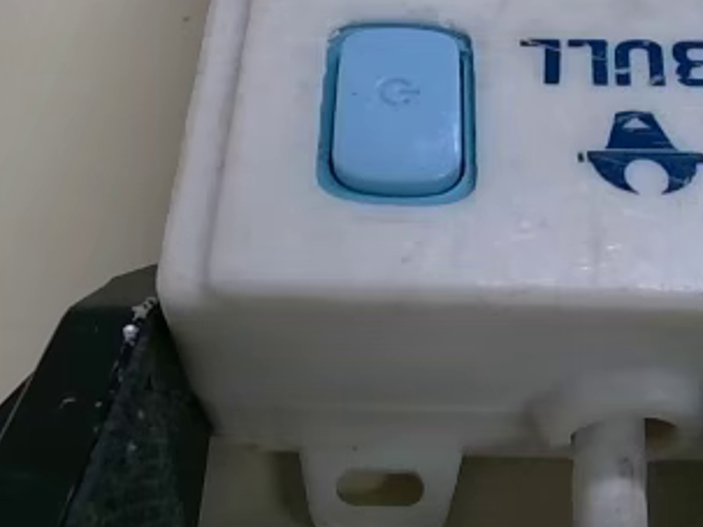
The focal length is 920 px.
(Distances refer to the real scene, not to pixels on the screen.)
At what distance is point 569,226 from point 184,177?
0.104 ft

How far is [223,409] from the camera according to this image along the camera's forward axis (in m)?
0.085

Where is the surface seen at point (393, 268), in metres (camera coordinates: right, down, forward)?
(0.003, 0.000, 0.070)

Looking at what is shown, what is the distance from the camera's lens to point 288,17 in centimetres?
8.3

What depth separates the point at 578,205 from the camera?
0.072 m

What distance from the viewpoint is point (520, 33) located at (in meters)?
0.081

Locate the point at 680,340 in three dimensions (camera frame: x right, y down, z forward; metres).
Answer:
(0.026, 0.006, 0.071)

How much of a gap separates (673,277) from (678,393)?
12mm

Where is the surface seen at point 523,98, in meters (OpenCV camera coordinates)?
(0.015, -0.014, 0.078)

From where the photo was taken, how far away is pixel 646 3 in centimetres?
8.3

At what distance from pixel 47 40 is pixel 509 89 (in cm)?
7.6

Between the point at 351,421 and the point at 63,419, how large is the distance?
27 millimetres

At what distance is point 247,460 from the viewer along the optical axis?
0.332 feet

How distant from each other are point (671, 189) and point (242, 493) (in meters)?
0.055

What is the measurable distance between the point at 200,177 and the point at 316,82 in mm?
13

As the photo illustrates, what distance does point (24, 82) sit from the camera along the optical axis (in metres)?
0.125

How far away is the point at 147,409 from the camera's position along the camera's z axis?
0.242 ft

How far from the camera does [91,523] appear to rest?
0.209 ft
